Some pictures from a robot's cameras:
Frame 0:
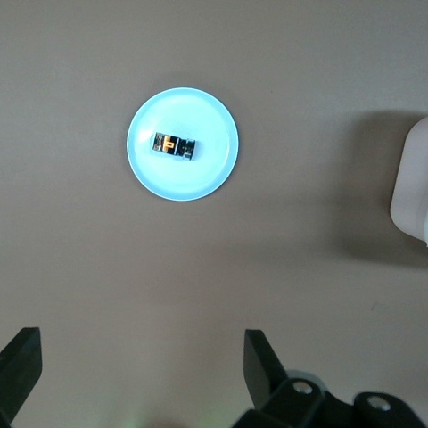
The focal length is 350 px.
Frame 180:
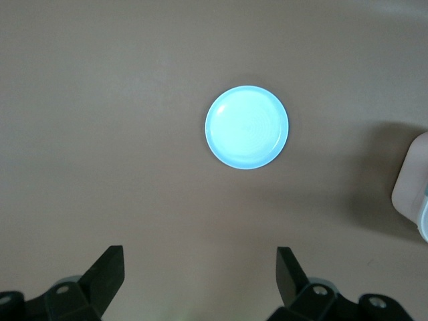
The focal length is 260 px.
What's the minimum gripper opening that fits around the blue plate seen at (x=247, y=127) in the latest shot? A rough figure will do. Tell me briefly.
0.19 meters or so.

